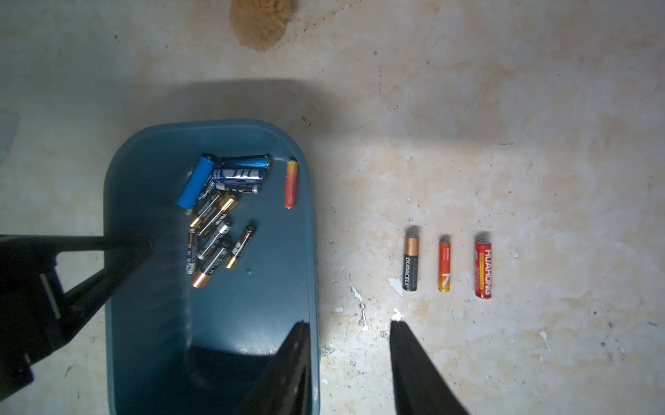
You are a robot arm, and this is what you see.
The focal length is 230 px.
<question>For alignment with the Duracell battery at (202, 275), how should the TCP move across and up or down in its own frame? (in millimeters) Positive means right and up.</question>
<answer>-146, -81</answer>
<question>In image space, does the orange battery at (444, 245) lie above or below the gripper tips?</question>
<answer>above</answer>
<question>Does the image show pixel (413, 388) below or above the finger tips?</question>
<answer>below</answer>
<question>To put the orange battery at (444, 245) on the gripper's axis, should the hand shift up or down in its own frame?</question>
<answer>down</answer>
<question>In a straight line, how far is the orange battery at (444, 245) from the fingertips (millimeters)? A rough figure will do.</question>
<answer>153</answer>
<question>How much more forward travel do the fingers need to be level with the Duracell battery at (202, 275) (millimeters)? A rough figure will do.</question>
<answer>121</answer>
